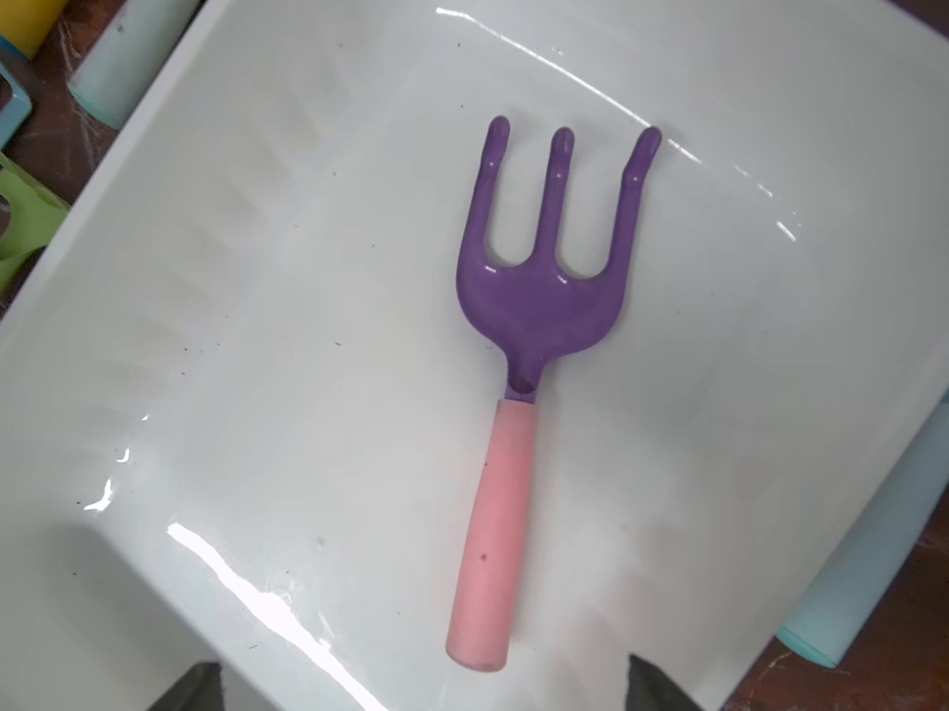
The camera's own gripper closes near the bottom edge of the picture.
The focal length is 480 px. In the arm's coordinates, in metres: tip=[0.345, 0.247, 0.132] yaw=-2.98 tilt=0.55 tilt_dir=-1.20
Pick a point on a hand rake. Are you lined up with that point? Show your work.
Hand rake: at (500, 509)
Going straight down, the gripper lands at: (455, 551)
Error right in the picture ≈ 0.019 m
Error up in the picture ≈ 0.020 m
Picture right, in the arm's axes = (cos(yaw), sin(yaw)) = (cos(-2.98), sin(-2.98)) = (-0.987, -0.161)
Picture up, in the arm's axes = (-sin(yaw), cos(yaw)) = (0.161, -0.987)
Move = error right · picture right + error up · picture up = 0.019 · (-0.987, -0.161) + 0.020 · (0.161, -0.987) = (-0.016, -0.023) m
Target = tip + move = (0.345, 0.247) + (-0.016, -0.023) = (0.329, 0.224) m
Length of the move = √((-0.016)² + (-0.023)²) = 0.028 m
Lined up (within 0.02 m)? 0.028 ≥ 0.02, so no
